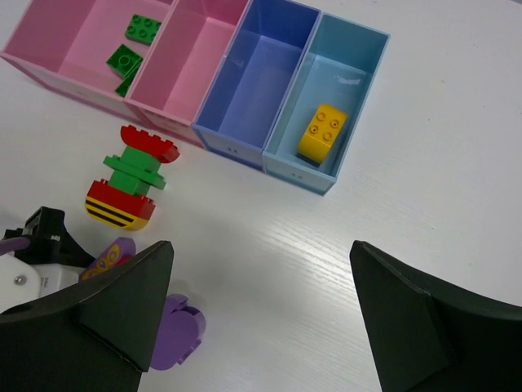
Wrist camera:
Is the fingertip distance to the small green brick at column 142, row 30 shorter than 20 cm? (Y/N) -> N
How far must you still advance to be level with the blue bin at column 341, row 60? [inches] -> 11.7 in
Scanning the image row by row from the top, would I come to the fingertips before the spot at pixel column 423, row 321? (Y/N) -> Y
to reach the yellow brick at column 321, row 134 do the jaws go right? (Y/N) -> Y
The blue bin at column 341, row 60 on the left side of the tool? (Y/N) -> N
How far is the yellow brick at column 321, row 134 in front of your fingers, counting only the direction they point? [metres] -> 0.191 m
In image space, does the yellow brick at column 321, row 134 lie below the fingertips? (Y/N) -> N
